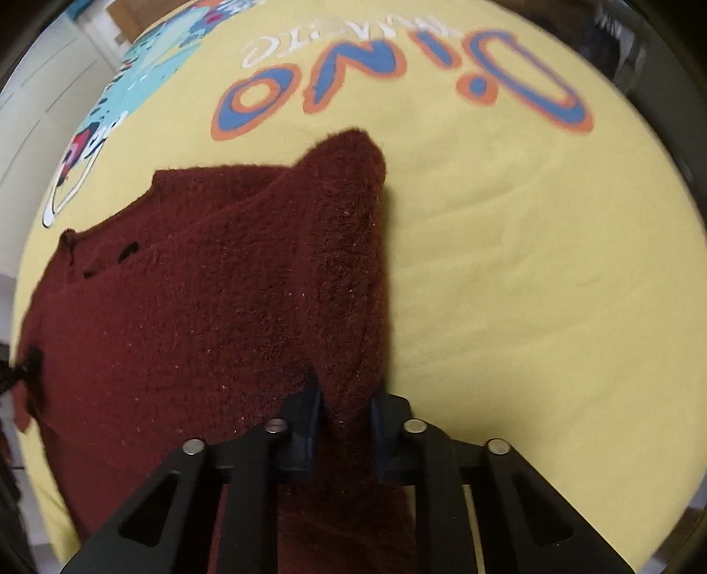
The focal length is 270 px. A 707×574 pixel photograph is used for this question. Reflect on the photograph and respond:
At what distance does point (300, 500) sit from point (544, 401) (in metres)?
0.122

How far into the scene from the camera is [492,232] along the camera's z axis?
0.387 ft

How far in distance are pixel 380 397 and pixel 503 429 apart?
63 millimetres

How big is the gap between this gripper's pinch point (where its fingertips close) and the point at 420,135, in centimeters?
14.1

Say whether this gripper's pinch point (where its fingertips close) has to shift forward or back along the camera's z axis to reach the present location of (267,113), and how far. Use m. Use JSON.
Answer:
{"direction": "forward", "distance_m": 0.036}

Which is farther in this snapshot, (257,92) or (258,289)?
(257,92)

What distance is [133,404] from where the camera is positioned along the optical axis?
4.79 inches

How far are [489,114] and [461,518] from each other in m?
0.207

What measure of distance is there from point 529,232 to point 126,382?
25.0 cm

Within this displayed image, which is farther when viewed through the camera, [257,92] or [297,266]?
[257,92]

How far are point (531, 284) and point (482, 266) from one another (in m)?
0.027

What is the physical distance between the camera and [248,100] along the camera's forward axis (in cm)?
17.7

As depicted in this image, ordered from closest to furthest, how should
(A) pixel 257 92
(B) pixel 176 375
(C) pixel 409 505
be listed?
(C) pixel 409 505, (B) pixel 176 375, (A) pixel 257 92

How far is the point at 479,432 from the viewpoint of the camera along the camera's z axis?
0.333 feet

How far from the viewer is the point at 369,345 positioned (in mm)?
103

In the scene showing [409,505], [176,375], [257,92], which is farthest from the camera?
[257,92]

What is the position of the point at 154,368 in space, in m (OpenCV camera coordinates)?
(-0.109, 0.038, 0.121)

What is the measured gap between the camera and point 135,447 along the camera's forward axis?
117 mm

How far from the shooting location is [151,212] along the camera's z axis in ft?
0.495

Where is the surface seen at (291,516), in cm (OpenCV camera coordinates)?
(-2.7, 10.2, 9.7)

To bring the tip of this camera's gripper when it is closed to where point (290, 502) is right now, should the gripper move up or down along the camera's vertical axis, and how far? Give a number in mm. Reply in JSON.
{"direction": "down", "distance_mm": 56}

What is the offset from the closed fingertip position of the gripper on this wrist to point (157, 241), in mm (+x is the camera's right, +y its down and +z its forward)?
(-124, -75, 11)

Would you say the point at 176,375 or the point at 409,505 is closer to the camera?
the point at 409,505

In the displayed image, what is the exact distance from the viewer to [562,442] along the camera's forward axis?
0.091 metres

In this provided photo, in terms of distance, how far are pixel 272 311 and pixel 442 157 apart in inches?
4.75

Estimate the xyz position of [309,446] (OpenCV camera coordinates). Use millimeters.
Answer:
(-12, 42, 71)

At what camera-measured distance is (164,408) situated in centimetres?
11.6
